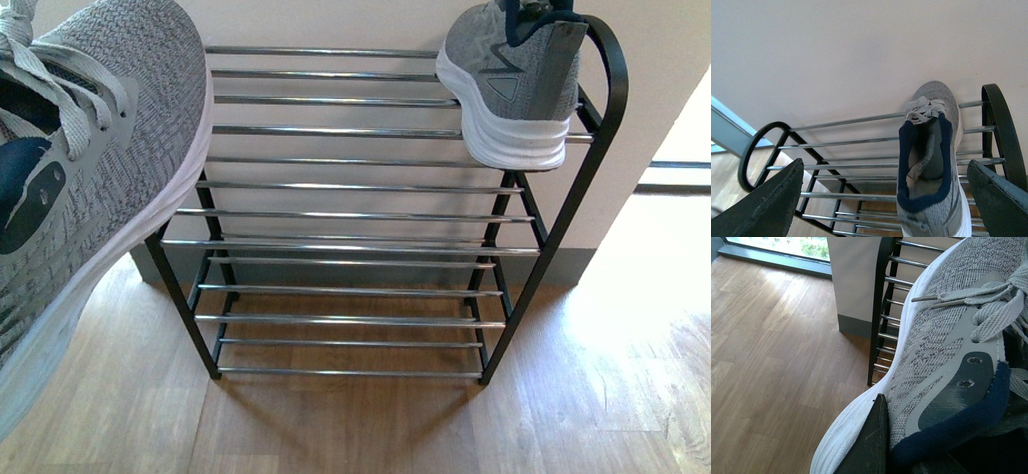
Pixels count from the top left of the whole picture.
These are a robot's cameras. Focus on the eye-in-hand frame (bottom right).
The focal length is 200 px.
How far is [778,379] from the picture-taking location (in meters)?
0.728

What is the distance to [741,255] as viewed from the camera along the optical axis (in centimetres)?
105.8

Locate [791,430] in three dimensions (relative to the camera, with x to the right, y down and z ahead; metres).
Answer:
(-0.254, 0.236, 0.638)

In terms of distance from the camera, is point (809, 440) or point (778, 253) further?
point (778, 253)

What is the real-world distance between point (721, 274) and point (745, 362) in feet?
1.957

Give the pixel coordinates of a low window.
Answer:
[776, 244]

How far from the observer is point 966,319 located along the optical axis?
9.0cm

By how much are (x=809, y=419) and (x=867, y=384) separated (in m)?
0.231

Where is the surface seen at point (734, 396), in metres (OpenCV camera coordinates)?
(-0.474, 0.137, 0.689)

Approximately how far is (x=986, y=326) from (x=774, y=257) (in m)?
1.244

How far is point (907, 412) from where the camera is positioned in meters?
0.072

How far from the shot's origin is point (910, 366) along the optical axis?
89mm

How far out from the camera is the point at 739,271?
3.400 ft

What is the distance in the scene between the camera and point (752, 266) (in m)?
1.059

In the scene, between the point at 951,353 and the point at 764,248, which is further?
the point at 764,248

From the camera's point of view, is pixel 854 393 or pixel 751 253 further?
pixel 751 253

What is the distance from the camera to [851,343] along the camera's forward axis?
2.696ft

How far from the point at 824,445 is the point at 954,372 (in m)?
0.086
